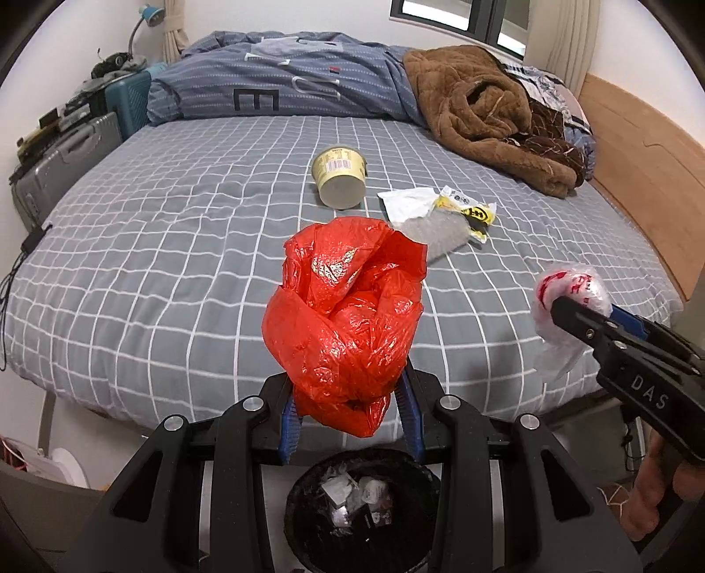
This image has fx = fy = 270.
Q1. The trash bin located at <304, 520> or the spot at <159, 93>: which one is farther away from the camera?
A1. spot at <159, 93>

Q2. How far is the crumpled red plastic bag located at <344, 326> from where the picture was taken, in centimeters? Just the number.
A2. 8.5

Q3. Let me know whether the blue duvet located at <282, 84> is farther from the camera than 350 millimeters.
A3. yep

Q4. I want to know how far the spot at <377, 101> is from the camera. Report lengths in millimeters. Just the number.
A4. 728

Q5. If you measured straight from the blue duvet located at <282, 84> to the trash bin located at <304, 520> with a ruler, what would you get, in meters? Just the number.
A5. 1.122

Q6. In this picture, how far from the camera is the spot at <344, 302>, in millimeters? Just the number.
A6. 96

